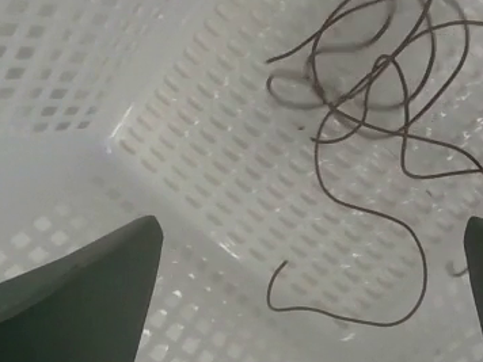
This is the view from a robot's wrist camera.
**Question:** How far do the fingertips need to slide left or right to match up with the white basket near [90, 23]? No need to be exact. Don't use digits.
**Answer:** Ninety-eight millimetres to the left.

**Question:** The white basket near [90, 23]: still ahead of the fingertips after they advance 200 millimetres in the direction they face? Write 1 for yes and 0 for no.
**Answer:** 0

